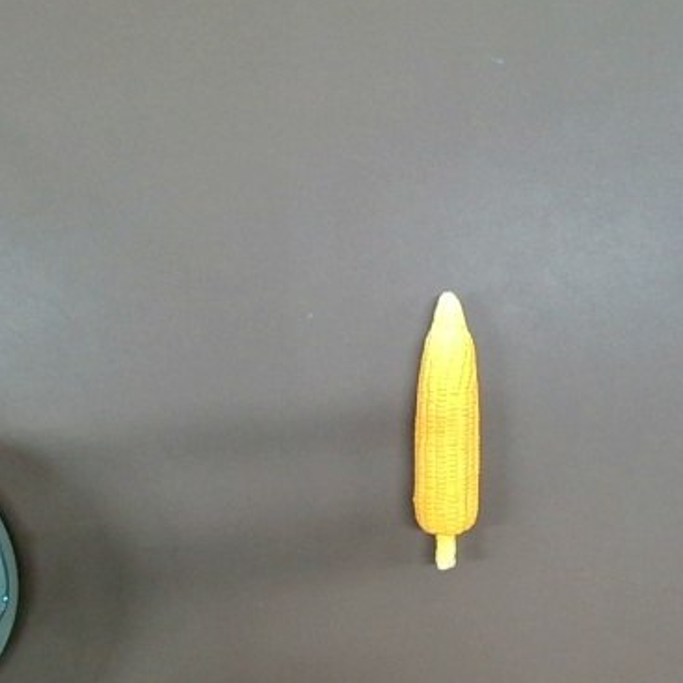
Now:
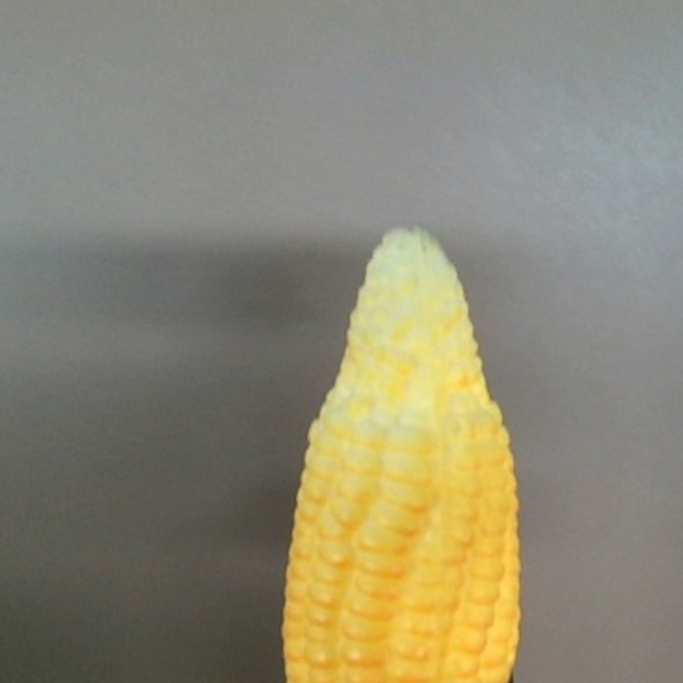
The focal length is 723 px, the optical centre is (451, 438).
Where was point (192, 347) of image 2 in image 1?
[255, 325]
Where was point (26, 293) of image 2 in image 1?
[168, 306]
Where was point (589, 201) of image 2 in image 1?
[445, 229]
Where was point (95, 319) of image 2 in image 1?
[204, 316]
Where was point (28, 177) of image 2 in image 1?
[169, 248]
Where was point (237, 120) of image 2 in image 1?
[271, 209]
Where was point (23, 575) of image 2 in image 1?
[167, 466]
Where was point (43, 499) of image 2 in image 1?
[178, 419]
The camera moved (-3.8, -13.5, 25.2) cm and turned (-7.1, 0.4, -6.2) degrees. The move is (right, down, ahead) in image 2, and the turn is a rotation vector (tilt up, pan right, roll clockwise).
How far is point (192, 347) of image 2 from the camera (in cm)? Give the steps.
Same point in image 1: (255, 325)
Lens distortion: small
Without the rotation = (255, 325) rotated by (7.1, -0.4, 6.2) degrees = (262, 209)
Parallax in y = 209 - 347 = -138 px
Pixels from centre = 209 - 438 = -229 px
Depth = (focal length * move down - pixels from centre * move ahead) / parallax = (723 * (-13.5) - (-229) * 25.2) / (-138) = (-9760.5 - (-5770.8)) / (-138) = -3989.7 / (-138) = 28.9 cm
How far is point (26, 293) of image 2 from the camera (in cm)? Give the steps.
Same point in image 1: (168, 306)
Lens distortion: small
Without the rotation = (168, 306) rotated by (7.1, -0.4, 6.2) degrees = (174, 179)
Parallax in x = 174 - 26 = 148 px
Pixels from centre = 174 - 451 = -277 px
Depth = (focal length * move right - pixels from centre * move ahead) / parallax = (723 * (-3.8) - (-277) * 25.2) / 148 = (-2747.4 - (-6980.4)) / 148 = 4233 / 148 = 28.6 cm
